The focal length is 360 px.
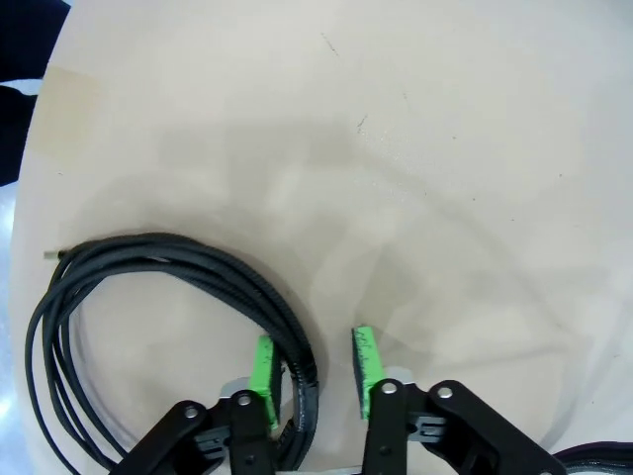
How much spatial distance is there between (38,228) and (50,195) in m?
0.02

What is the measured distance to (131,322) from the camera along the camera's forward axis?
15.8cm

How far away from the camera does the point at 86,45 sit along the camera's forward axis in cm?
12.4

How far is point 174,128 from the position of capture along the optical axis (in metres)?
0.14

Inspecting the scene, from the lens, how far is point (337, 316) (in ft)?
0.51

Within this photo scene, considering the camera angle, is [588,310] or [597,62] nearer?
[597,62]

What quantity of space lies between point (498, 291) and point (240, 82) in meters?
0.15

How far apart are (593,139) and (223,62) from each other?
6.89 inches

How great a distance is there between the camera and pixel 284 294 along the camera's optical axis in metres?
0.15

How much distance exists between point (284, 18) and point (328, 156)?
0.06 m

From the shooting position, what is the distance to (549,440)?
181 mm

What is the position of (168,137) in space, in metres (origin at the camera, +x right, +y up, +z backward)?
(-0.061, 0.044, -0.136)

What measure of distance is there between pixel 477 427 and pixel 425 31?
0.467ft

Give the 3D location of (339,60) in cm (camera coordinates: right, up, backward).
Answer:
(0.9, 7.1, -12.8)

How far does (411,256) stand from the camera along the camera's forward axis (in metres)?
0.15

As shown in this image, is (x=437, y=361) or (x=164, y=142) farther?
(x=437, y=361)

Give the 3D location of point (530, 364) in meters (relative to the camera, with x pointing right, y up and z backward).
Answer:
(0.117, -0.067, -0.163)

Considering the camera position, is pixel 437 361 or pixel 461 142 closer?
pixel 461 142

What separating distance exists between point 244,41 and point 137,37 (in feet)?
0.16

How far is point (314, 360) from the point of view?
0.15 meters

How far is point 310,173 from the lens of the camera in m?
0.14
